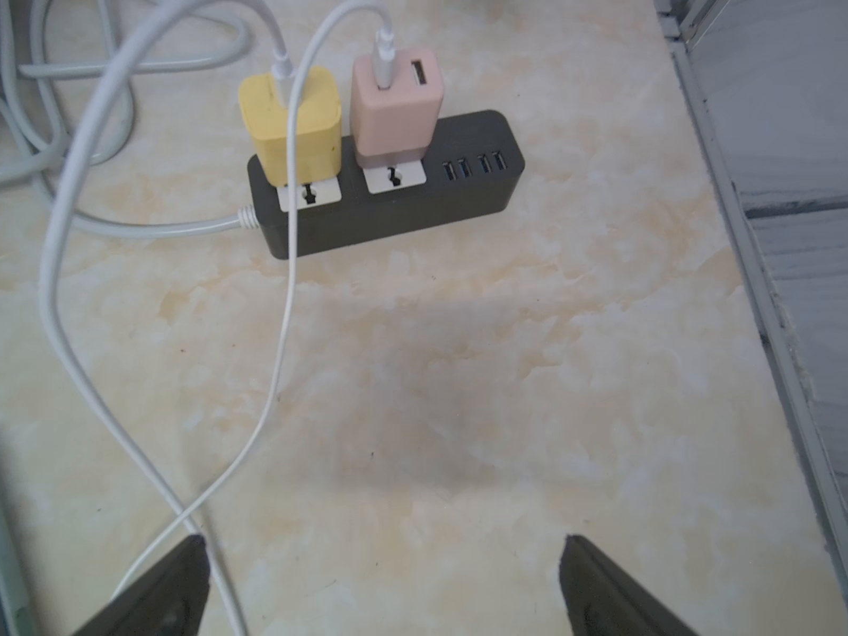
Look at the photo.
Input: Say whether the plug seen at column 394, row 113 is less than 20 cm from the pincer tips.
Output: Yes.
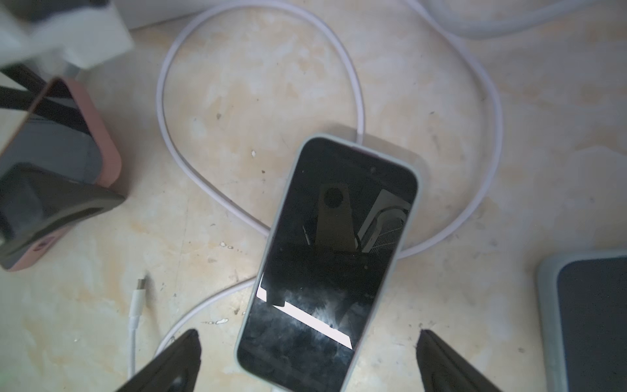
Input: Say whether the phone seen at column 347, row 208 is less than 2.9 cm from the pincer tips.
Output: No.
